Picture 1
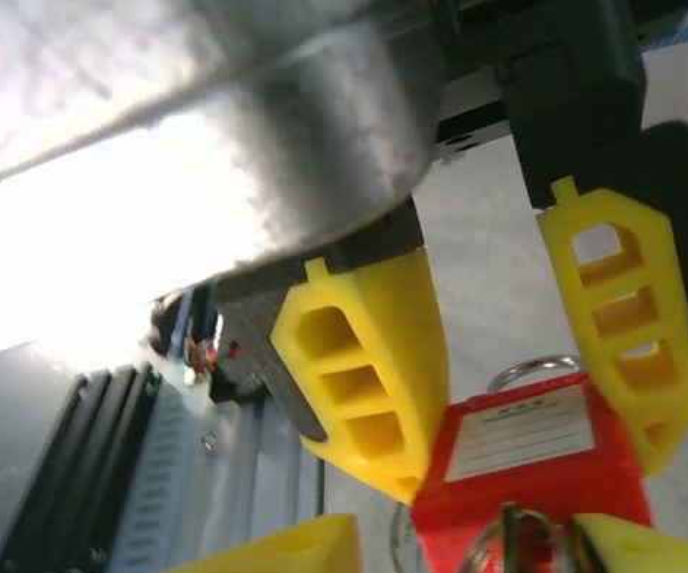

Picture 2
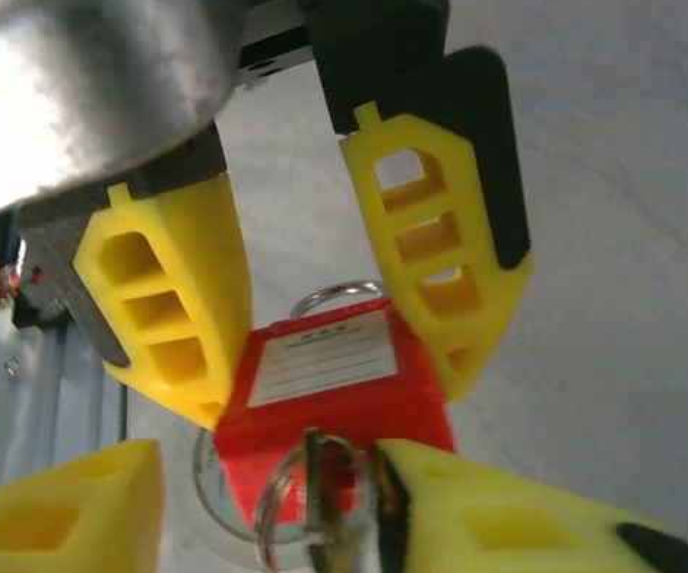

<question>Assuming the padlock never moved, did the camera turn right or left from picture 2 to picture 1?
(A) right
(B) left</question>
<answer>B</answer>
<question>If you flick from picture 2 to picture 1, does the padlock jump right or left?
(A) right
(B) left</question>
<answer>A</answer>
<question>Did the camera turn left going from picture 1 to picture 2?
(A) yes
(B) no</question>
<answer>B</answer>
